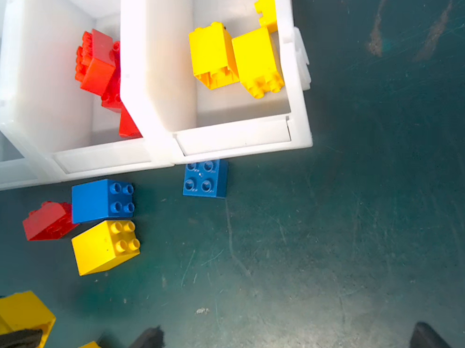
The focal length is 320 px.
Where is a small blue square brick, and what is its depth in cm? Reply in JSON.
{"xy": [104, 198], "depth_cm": 27.8}
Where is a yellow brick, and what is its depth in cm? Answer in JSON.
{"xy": [210, 41], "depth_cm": 27.3}
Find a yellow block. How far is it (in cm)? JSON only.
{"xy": [13, 313], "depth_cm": 25.0}
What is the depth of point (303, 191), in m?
0.266
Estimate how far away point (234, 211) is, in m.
0.279
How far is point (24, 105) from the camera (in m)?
0.264
